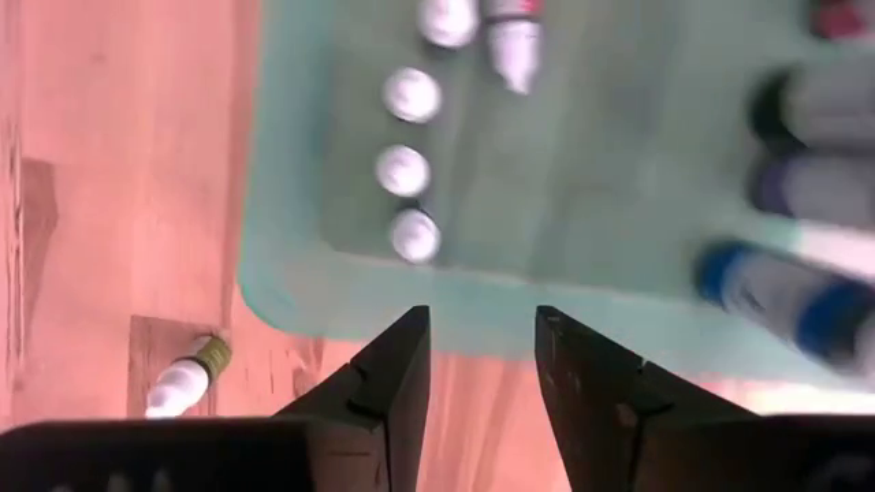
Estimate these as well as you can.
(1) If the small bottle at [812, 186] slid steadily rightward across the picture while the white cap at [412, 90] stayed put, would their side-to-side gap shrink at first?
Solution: no
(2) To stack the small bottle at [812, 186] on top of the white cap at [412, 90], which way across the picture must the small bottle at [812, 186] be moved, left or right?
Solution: left
